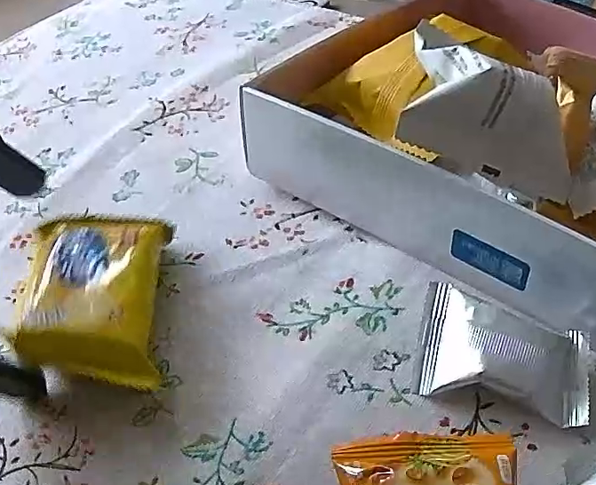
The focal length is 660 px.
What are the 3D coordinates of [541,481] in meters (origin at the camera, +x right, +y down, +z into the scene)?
(0.076, 0.075, 0.187)

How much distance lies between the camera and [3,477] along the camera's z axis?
0.21 metres

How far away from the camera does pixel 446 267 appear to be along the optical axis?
0.831 ft

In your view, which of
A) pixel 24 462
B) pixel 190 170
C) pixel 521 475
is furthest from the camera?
pixel 190 170

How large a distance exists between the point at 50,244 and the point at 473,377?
16.9cm

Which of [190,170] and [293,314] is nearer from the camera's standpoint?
[293,314]

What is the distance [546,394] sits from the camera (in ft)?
0.66

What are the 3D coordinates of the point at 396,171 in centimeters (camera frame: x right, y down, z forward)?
(3.6, -2.6, 24.3)

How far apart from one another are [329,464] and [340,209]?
4.56 inches

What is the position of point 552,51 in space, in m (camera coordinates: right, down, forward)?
(0.130, -0.107, 0.325)

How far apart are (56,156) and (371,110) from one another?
175mm

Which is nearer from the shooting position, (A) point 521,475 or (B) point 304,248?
(A) point 521,475

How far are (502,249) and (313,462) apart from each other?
0.10 meters

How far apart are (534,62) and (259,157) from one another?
16.0 centimetres

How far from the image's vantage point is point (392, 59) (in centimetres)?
30.1

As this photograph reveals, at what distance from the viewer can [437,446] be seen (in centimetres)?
15.0

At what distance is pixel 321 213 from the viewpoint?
29.2 cm

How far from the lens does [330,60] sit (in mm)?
314

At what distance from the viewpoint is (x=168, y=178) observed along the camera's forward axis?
321mm

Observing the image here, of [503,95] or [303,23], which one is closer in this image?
[503,95]

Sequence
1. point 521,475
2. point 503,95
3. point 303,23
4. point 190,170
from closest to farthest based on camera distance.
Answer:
point 521,475 < point 503,95 < point 190,170 < point 303,23

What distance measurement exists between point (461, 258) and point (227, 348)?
0.09 metres

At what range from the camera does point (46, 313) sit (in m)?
0.22
